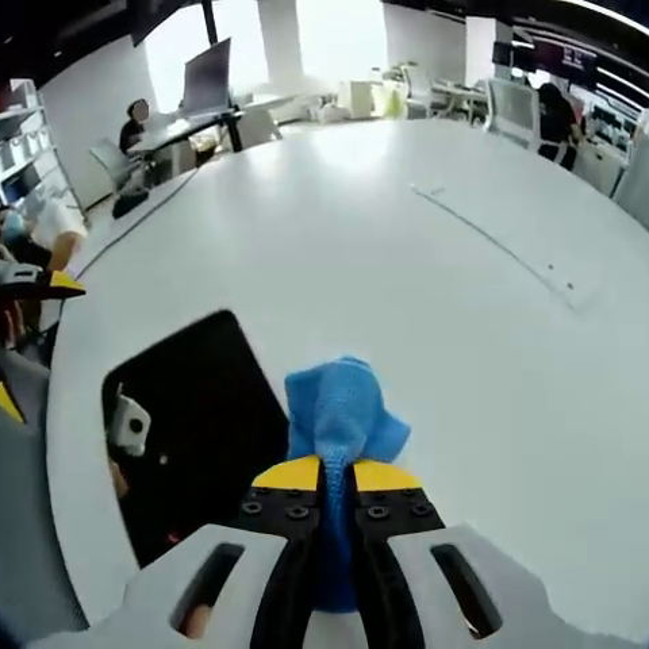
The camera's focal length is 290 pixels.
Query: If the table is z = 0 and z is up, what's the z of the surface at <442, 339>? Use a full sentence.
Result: The surface at <442, 339> is 0.0 centimetres above the table.
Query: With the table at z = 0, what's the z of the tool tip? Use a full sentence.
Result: To bring its tips level with the table, the hand must descend 5.2 centimetres.
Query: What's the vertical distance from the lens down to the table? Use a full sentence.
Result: The camera is 18.8 centimetres above the table.
